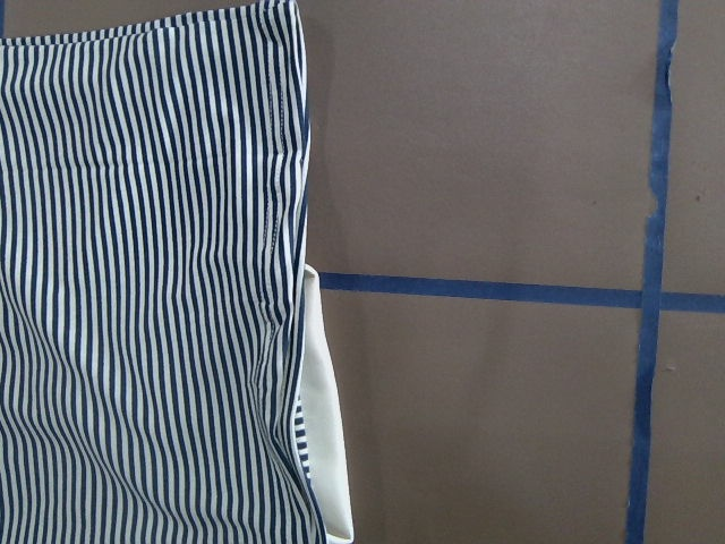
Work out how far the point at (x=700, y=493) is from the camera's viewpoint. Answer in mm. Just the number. 285
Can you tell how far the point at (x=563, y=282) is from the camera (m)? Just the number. 0.292
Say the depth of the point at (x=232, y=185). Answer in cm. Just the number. 30.2
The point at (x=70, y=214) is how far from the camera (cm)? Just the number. 31.4
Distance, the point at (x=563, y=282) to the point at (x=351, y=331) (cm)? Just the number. 12.2
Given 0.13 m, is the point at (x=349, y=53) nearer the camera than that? no
